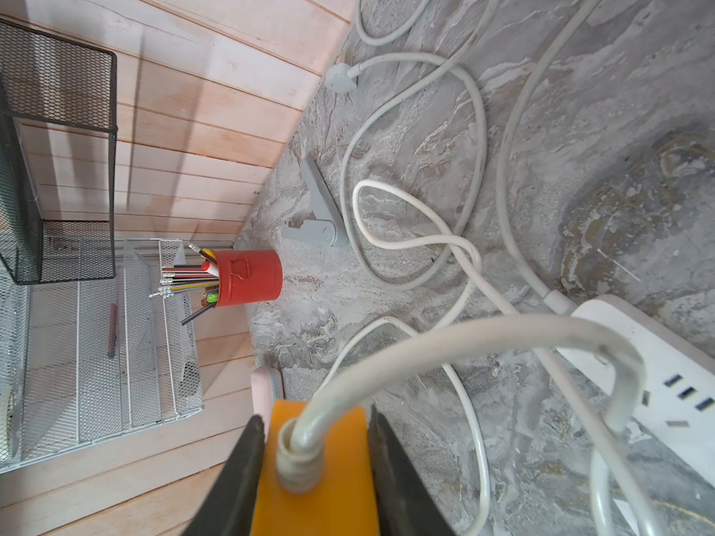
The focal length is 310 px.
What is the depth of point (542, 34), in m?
0.22
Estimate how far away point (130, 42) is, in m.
0.37
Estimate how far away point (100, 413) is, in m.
0.52
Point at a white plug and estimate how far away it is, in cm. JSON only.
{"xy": [341, 83], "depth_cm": 37.7}
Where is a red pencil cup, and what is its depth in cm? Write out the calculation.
Location: (250, 270)
Edges: (219, 279), (282, 277)
Apparent size = √((282 - 219)² + (279 - 277)²) = 63 px
Actual size ≈ 11.0 cm
Distance from the camera = focal length × actual size / apparent size = 310 × 11.0 / 63 = 54.1 cm
